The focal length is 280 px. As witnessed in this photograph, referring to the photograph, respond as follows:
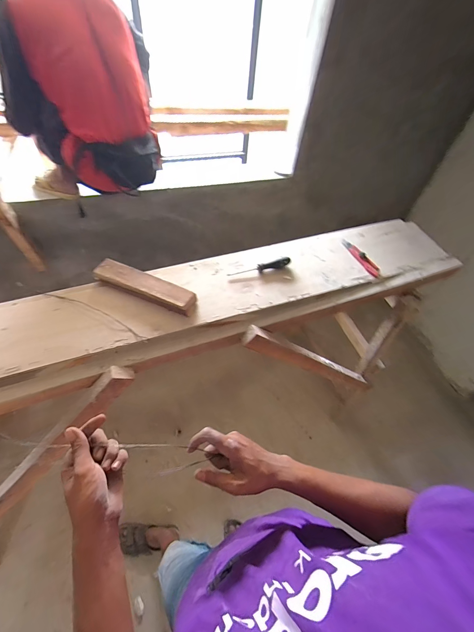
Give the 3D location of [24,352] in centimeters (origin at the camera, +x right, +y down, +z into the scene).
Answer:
(-47.4, 8.1, 63.1)

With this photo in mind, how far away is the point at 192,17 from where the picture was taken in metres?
1.228

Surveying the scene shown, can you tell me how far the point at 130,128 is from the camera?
37.79 inches

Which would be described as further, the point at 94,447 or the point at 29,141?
the point at 29,141

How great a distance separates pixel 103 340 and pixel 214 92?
134.4cm

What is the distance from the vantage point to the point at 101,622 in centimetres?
31.6

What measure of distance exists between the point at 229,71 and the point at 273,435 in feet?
5.874

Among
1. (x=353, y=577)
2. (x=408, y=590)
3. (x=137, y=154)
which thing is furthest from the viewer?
(x=137, y=154)

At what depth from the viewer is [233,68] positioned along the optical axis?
1313mm

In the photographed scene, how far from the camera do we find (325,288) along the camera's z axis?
0.820 m

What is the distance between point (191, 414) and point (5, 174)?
4.284 ft

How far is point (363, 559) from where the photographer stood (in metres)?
0.281

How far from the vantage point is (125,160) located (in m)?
1.045

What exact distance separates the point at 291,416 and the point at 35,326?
4.112 feet

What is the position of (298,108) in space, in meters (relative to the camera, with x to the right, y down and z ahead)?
(0.242, -0.814, 1.113)

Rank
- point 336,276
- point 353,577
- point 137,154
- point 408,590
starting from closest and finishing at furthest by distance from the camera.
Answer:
1. point 408,590
2. point 353,577
3. point 336,276
4. point 137,154

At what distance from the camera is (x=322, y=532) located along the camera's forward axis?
1.428 feet

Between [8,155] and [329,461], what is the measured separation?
2.070 metres

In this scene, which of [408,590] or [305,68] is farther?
[305,68]

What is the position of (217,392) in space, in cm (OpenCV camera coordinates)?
(-10.6, 40.4, 150.3)

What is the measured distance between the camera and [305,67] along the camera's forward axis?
103.9 centimetres

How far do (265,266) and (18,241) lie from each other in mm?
949
